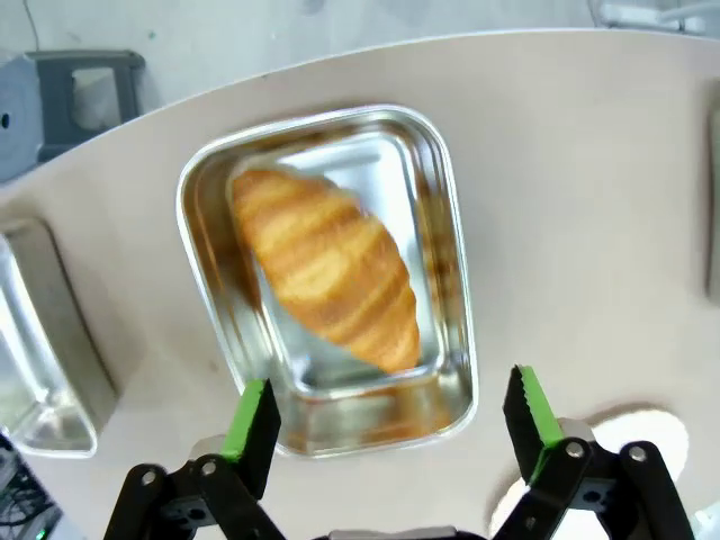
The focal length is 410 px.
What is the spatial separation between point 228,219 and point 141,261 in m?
0.078

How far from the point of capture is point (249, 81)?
20.9 centimetres

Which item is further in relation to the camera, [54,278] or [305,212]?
[54,278]

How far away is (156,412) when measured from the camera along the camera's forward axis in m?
0.287

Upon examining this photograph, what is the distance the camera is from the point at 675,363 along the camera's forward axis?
27.5 centimetres

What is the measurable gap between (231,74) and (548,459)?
116.8 centimetres

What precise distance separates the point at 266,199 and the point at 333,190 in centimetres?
3.5

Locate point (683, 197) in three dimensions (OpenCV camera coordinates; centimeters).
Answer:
(23.7, -5.8, 22.8)

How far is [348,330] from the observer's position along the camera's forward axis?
0.210 m

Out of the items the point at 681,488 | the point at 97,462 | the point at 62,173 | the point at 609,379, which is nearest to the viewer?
the point at 62,173

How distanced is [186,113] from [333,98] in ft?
0.289

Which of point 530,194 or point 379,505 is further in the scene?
point 379,505

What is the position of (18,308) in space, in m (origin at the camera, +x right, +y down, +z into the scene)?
(-0.288, 0.028, 0.257)

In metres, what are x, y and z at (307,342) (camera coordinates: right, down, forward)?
(-0.034, 0.043, 0.260)

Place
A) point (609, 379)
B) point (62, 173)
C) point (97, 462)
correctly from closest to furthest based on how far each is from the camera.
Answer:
point (62, 173)
point (609, 379)
point (97, 462)

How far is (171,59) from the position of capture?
983mm

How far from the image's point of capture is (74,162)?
0.722 ft

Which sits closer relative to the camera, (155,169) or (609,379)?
(155,169)

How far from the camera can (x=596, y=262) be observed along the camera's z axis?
24.5 centimetres

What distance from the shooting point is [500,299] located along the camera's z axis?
0.255 m

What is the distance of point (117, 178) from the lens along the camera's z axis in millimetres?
225

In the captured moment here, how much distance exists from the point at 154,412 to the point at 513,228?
0.298m

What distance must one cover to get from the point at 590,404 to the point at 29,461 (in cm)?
58.2
